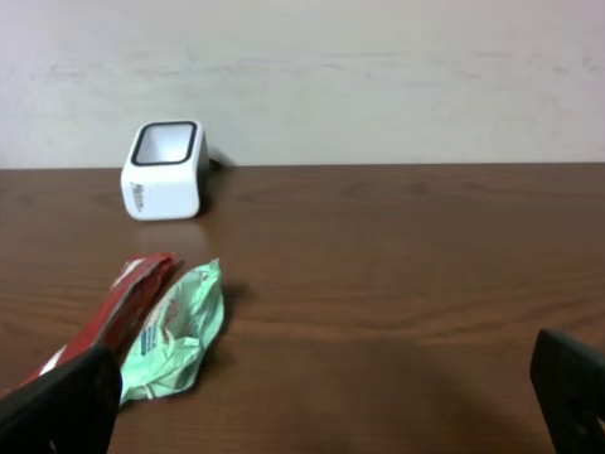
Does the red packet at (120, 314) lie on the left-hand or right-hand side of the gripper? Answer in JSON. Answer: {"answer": "left"}
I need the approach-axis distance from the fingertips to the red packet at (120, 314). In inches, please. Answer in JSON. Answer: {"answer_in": 7.2}
